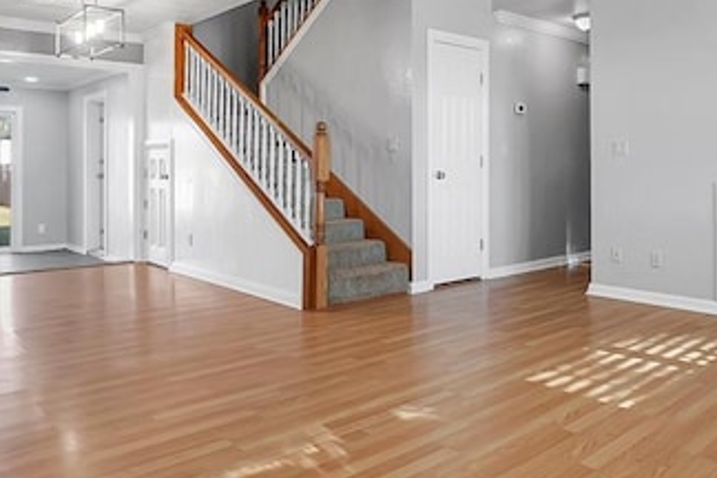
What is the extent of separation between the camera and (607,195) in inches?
202

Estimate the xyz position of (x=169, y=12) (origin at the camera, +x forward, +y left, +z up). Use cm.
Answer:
(639, 192, 234)

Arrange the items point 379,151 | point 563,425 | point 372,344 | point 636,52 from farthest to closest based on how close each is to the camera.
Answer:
point 379,151, point 636,52, point 372,344, point 563,425

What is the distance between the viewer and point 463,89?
572cm

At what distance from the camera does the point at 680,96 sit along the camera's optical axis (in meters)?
4.60

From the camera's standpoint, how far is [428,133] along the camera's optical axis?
549 cm

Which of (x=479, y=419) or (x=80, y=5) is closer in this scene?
(x=479, y=419)

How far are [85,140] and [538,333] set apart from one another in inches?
292

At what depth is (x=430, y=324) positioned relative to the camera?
14.8ft

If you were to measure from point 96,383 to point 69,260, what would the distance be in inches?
216

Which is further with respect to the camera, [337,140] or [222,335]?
[337,140]

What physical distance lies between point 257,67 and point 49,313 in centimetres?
403

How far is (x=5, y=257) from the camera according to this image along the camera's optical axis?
29.2 feet

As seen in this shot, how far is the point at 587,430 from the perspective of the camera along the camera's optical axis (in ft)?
8.89

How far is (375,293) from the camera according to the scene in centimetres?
538

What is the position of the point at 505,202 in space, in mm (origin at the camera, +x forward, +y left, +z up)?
(6283, -1503, 386)

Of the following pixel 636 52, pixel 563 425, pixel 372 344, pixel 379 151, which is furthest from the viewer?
pixel 379 151

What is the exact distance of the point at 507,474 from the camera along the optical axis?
2.37m

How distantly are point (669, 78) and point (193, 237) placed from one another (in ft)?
15.5

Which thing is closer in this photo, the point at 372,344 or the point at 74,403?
the point at 74,403

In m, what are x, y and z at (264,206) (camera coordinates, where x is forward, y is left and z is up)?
(5.52, 0.79, 0.30)

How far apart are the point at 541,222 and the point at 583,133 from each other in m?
1.34

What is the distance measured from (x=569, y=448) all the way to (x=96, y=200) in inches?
325
